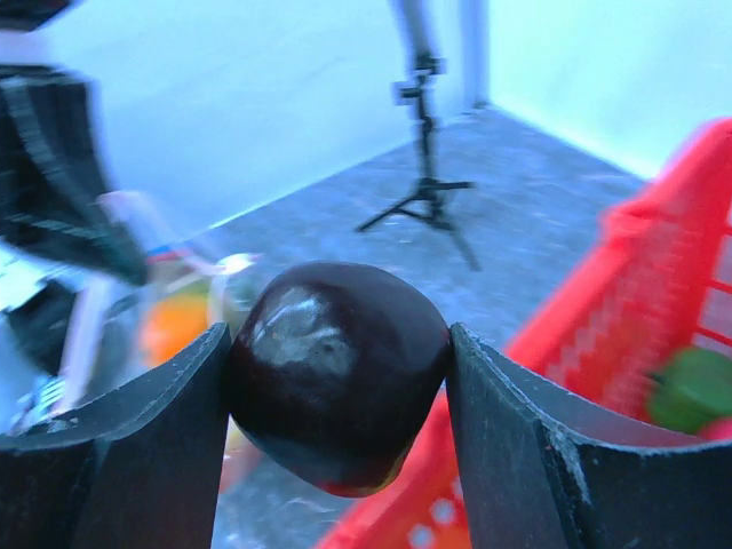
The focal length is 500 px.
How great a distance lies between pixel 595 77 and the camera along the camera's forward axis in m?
0.728

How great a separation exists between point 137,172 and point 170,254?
0.552 meters

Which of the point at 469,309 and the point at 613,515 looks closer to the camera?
the point at 613,515

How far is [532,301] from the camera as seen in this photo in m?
0.568

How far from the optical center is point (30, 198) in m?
0.274

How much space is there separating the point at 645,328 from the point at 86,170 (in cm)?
37.8

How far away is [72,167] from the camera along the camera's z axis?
0.877 feet

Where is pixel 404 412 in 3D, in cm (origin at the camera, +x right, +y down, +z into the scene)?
(0.9, 3.4, 12.1)

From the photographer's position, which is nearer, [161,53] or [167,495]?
[167,495]

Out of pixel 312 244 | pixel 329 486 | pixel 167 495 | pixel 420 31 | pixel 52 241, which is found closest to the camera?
pixel 167 495

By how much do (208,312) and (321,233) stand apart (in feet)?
1.411

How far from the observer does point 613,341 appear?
31.3 cm

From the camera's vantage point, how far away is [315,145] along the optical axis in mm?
887

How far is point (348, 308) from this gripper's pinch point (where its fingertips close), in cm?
3.0

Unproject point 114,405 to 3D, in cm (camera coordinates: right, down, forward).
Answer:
(-4.3, 2.3, 8.3)

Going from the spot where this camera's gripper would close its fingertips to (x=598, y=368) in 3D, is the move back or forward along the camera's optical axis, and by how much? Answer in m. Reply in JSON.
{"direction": "forward", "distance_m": 0.159}

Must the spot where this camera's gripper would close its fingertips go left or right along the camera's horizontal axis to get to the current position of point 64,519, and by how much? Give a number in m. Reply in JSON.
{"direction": "left", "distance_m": 0.028}

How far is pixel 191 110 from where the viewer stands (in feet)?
2.484

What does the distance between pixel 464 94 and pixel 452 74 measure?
2.05 inches

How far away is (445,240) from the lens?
26.48 inches

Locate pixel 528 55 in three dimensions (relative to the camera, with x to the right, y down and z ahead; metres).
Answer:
(0.270, -0.365, 0.831)

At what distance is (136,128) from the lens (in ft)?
2.413

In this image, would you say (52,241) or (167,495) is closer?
(167,495)

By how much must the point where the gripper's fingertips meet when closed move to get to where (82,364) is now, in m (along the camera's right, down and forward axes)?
(-0.166, 0.038, 0.145)

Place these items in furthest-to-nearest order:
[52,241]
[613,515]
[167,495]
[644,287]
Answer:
[644,287]
[52,241]
[167,495]
[613,515]

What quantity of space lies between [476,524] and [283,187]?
78.5 centimetres

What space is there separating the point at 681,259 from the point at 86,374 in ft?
1.331
